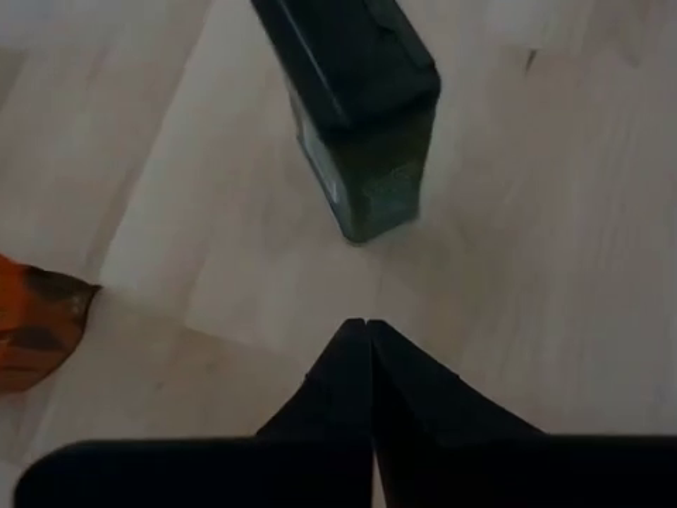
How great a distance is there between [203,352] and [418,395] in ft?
0.407

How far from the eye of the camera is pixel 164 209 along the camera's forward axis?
7.56 inches

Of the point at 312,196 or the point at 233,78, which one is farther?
the point at 233,78

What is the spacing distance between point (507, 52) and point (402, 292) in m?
0.111

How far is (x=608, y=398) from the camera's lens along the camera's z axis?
0.500 ft

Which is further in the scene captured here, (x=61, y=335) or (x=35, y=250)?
(x=35, y=250)

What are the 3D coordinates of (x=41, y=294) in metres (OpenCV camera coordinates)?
(-0.101, 0.014, 0.152)

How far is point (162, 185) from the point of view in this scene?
195mm

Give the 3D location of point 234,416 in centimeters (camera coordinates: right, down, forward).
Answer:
(-3.8, 6.0, 16.6)

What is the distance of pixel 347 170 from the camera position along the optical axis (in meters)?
0.118

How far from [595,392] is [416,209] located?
3.42 inches

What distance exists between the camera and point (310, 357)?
0.551ft

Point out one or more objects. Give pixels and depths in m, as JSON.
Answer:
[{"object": "tin", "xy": [361, 115], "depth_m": 0.102}]

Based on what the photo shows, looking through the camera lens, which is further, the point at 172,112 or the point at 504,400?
the point at 172,112

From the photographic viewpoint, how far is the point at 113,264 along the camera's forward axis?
18.8 centimetres

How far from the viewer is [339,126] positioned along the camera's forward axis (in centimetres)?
10.2

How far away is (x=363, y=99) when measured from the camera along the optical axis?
10.3 cm

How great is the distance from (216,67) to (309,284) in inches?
4.42
